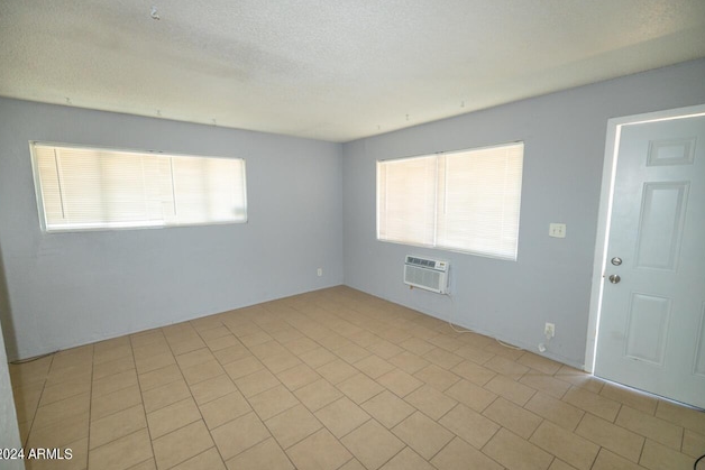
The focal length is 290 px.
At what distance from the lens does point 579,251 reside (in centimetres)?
254

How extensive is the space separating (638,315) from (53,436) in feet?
14.1

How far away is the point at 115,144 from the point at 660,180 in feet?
16.3

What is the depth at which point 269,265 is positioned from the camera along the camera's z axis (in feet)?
14.3

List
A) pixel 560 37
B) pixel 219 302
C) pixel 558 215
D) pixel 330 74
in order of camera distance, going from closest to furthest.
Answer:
pixel 560 37, pixel 330 74, pixel 558 215, pixel 219 302

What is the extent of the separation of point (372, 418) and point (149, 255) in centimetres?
306

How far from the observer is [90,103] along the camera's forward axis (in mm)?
2775

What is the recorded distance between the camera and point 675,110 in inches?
81.0

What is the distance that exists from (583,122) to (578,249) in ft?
3.54

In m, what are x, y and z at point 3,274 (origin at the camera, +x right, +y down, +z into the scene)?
(-3.27, 0.37, 2.69)

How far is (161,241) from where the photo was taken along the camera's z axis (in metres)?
3.46

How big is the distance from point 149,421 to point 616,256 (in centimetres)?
378

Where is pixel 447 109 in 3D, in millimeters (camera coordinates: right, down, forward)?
(999, -1326, 3061)

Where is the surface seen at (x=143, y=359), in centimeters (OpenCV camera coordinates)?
(-205, 122, 281)

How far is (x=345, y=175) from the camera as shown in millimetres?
4988

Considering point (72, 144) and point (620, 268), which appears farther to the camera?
point (72, 144)

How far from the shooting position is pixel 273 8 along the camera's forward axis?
1.43 meters

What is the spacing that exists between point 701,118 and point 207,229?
4695mm

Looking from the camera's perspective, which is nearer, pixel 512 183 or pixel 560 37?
pixel 560 37

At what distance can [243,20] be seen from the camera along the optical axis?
1523 millimetres

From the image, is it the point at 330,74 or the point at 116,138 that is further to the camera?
the point at 116,138

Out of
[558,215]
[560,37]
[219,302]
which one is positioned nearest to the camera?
[560,37]

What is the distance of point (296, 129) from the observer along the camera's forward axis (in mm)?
3919
